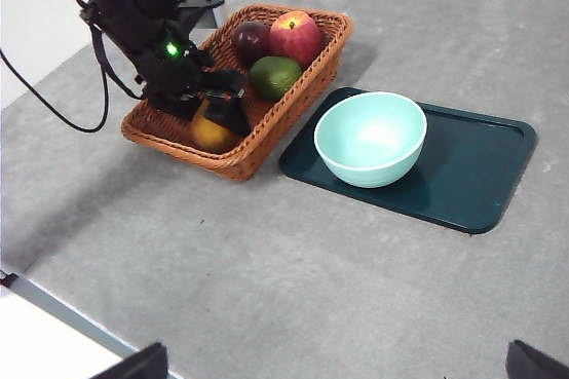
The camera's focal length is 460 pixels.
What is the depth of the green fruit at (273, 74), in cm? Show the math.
True size ~ 6.1 cm
Edges: (255, 94), (288, 58)
Size in the image = sqrt((288 - 255)**2 + (94 - 58)**2) = 49 px
Depth = focal length * true size / size in the image = 460 * 6.1 / 49 = 57.3 cm
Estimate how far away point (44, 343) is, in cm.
47.9
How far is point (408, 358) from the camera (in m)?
0.40
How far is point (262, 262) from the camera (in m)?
0.49
